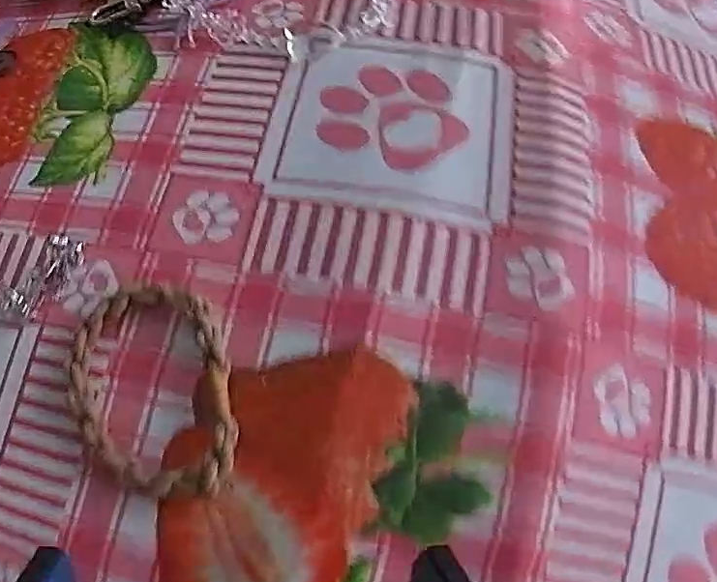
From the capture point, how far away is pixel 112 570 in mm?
132

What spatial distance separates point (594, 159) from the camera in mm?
183

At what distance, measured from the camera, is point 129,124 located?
187 millimetres

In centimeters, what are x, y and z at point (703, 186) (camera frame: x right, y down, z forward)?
(12.3, -4.2, 18.3)

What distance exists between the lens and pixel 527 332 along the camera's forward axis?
0.522 ft

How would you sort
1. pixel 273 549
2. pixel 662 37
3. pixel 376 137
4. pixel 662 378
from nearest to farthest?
1. pixel 273 549
2. pixel 662 378
3. pixel 376 137
4. pixel 662 37

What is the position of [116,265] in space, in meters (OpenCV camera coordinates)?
(-0.071, -0.009, 0.166)

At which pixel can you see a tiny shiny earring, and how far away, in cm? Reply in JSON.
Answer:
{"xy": [44, 278], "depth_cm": 16.4}

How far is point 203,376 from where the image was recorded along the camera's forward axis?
153 millimetres

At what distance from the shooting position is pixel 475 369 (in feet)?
0.51

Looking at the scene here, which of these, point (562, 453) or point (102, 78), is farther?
point (102, 78)

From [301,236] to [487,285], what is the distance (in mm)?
54

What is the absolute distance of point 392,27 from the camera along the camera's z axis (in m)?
0.20

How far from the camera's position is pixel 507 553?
13.6cm

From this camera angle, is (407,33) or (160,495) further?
(407,33)

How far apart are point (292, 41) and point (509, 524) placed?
171 mm

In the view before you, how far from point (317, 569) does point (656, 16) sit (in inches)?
9.94

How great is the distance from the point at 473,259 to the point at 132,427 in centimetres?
10.5

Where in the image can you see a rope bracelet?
(151, 388)
